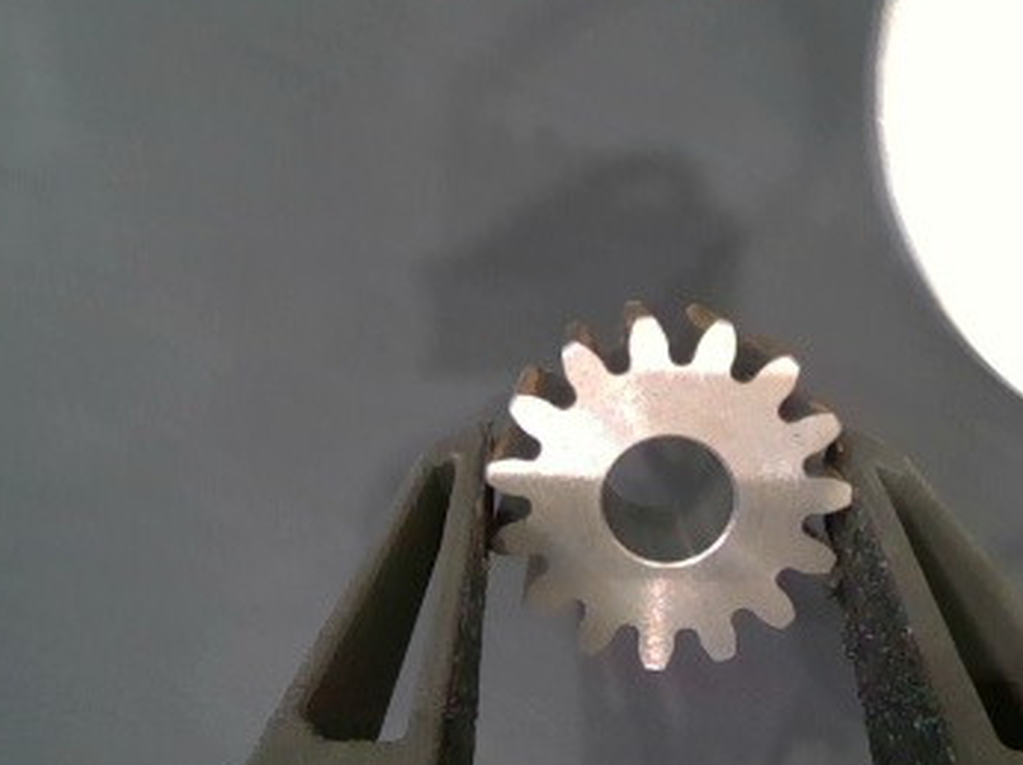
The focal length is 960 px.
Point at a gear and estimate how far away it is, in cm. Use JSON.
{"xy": [613, 403], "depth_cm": 10.7}
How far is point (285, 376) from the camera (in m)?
0.187
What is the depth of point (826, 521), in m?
0.116
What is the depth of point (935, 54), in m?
0.170
